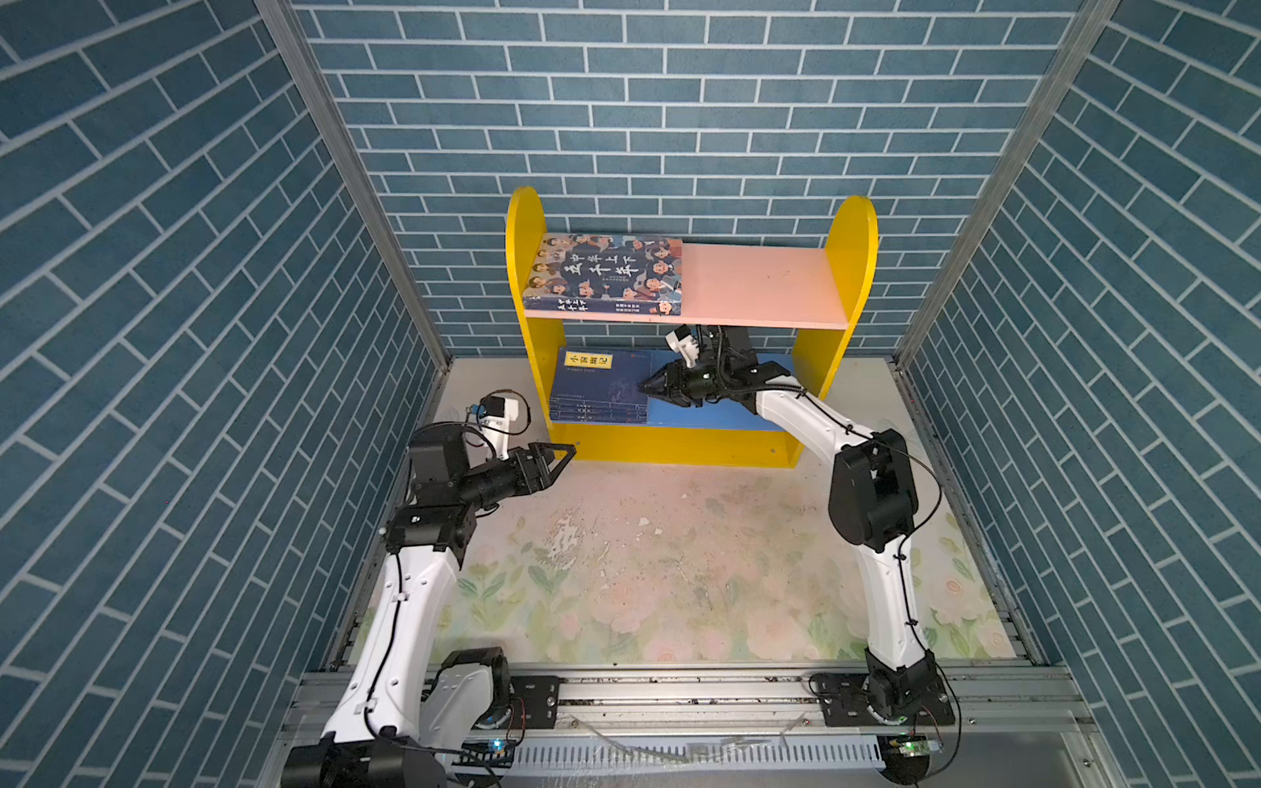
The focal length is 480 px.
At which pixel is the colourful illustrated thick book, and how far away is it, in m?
(584, 273), 0.757 m
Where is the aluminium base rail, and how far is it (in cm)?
(566, 718), 74.1 cm
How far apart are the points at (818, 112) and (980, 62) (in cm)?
25.5
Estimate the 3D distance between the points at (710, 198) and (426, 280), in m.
0.667
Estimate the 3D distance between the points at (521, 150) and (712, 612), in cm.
90.1
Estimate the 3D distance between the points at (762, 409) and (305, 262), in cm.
78.1
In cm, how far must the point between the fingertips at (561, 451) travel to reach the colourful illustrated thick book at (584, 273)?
28.1
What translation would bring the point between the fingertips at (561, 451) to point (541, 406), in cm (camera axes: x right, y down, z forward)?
-6.8, -7.0, 15.3
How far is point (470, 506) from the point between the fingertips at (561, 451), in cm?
19.0
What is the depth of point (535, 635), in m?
0.824
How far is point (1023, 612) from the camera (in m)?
0.879
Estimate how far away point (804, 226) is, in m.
1.005
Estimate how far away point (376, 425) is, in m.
0.998
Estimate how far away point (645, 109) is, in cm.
83.6
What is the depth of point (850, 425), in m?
0.629
